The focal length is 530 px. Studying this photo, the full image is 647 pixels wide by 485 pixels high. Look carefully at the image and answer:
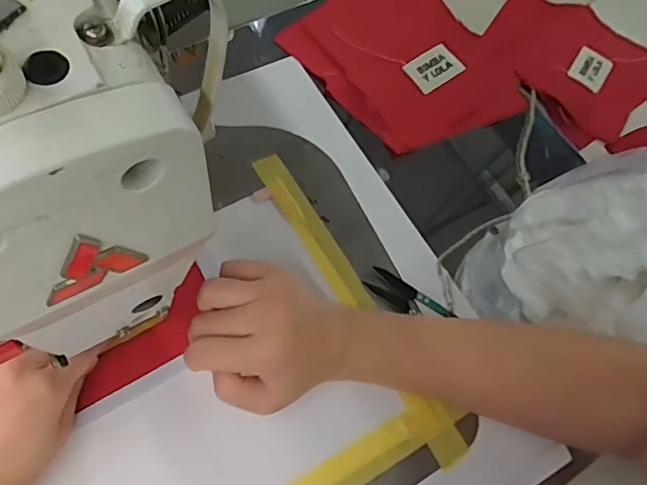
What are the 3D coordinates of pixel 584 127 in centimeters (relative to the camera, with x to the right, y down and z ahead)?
(24.2, -11.0, 54.8)

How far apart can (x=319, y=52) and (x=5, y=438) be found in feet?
1.31

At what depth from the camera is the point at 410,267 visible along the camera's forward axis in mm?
433

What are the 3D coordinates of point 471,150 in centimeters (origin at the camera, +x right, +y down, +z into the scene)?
(12.8, -8.3, 49.9)

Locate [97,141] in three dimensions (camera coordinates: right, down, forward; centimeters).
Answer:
(-6.1, -2.7, 13.4)

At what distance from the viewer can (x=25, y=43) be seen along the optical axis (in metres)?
0.14

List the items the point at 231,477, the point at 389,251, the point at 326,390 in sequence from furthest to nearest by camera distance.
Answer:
the point at 389,251 > the point at 326,390 > the point at 231,477

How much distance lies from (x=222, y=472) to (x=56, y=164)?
0.896 feet

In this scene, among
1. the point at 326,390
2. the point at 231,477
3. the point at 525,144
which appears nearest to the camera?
the point at 231,477

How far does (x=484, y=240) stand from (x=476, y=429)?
16.0 cm

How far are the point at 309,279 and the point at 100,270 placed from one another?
24.3cm

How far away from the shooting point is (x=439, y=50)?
509mm

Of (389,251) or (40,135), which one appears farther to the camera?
(389,251)

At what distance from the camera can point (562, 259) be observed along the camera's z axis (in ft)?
1.36

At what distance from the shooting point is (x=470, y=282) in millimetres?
481

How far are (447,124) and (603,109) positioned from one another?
0.17 meters

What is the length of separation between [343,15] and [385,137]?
137 millimetres

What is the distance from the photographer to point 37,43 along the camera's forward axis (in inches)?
5.54

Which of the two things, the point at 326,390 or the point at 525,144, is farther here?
the point at 525,144

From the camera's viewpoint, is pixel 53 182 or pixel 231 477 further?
pixel 231 477

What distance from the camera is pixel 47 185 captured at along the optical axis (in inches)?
5.21

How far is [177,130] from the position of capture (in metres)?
0.15

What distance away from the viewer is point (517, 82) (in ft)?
1.76
